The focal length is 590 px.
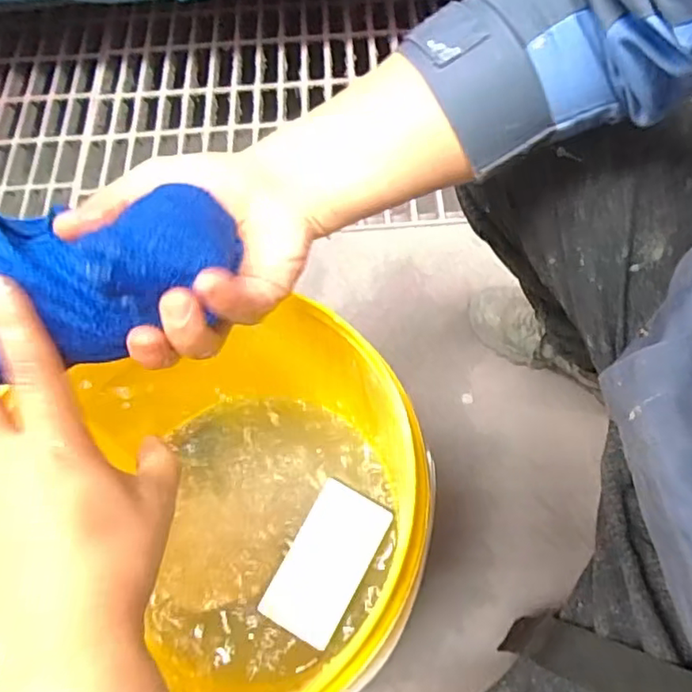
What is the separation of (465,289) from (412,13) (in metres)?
0.62

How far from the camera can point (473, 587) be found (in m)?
0.65

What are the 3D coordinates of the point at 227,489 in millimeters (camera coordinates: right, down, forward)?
(-112, 138, 581)

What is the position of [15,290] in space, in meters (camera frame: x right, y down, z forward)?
(-0.142, -0.024, 0.264)

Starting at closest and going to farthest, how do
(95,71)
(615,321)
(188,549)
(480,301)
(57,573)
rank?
(57,573), (615,321), (188,549), (480,301), (95,71)

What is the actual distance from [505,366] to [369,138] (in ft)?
1.66

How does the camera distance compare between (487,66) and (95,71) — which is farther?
(95,71)

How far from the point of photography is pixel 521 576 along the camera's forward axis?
0.66 meters

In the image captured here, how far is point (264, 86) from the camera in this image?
1029 millimetres

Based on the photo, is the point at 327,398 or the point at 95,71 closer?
the point at 327,398

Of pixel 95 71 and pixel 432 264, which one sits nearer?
pixel 432 264

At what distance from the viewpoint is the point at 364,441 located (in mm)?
600

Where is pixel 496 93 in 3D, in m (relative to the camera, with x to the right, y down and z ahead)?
(0.081, -0.136, 0.309)

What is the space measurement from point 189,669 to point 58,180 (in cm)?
78.8

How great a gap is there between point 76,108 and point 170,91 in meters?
0.17

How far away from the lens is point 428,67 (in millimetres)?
313

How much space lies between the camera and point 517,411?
2.455 ft

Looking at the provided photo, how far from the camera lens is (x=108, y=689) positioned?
21.7cm

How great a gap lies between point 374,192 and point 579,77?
12.6 cm

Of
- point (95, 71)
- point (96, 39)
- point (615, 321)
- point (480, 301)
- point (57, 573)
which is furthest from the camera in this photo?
point (96, 39)

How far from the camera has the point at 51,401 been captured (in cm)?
25.8

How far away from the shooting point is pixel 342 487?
22.63 inches

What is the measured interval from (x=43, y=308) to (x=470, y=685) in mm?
568
